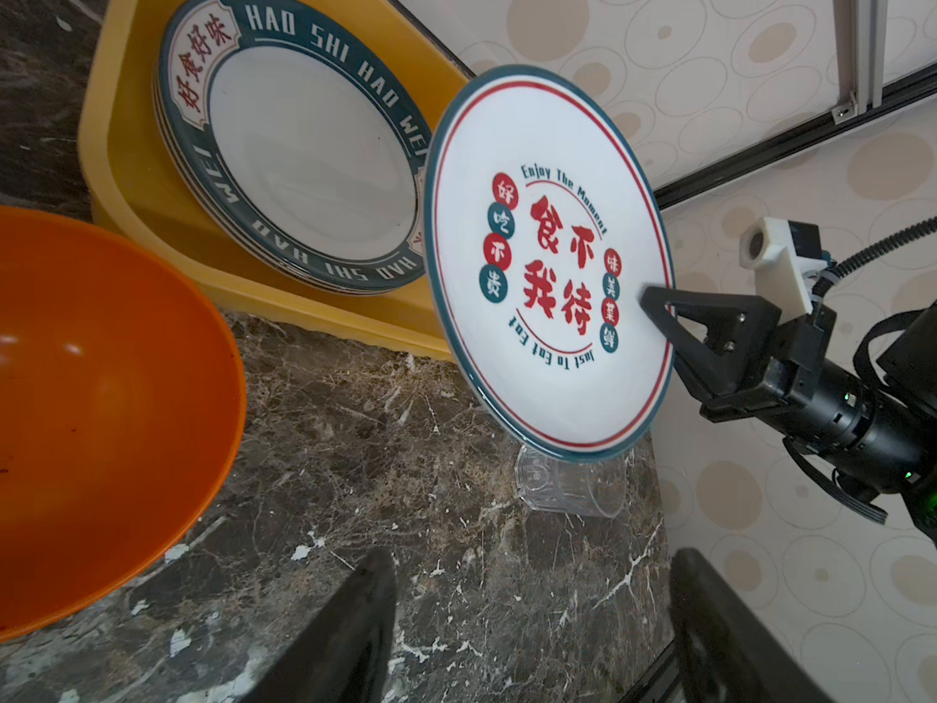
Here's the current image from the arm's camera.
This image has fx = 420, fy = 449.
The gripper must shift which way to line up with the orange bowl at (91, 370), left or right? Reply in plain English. From the hand's current position, the orange bowl at (91, 370) is to the left.
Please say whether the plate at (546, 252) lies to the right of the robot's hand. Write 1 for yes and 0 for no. 1
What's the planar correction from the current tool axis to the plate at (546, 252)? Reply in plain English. Aligning the claw with the plate at (546, 252) in the tool frame takes 1.2 centimeters right and 2.3 centimeters up.
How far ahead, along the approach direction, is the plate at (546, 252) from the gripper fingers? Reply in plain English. Moving straight along its axis, the tool tip reaches the level of the plate at (546, 252) after 16.3 centimeters.
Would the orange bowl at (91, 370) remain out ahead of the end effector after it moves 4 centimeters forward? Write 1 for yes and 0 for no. 1
